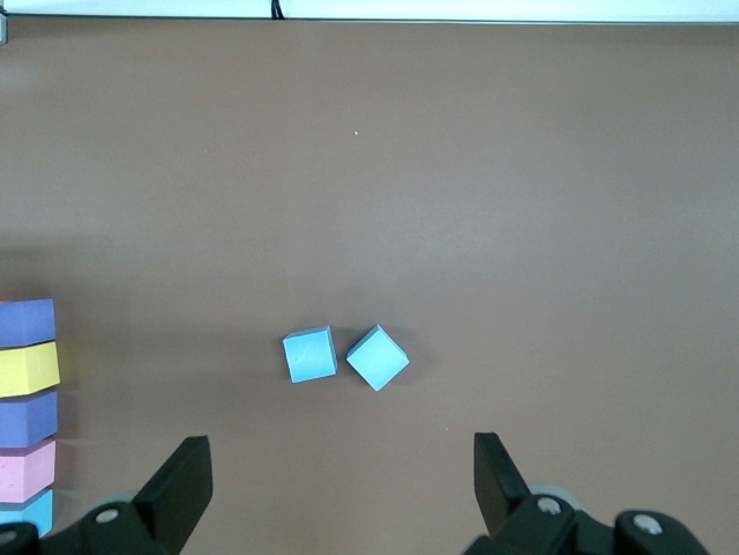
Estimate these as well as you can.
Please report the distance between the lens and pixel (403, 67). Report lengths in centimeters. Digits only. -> 64.0
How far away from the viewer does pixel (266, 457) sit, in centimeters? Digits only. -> 65.7
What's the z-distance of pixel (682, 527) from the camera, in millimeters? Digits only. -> 94
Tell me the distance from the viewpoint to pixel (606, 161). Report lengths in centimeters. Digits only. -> 64.3
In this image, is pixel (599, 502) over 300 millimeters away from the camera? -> yes
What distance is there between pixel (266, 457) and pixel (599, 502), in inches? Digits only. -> 19.6
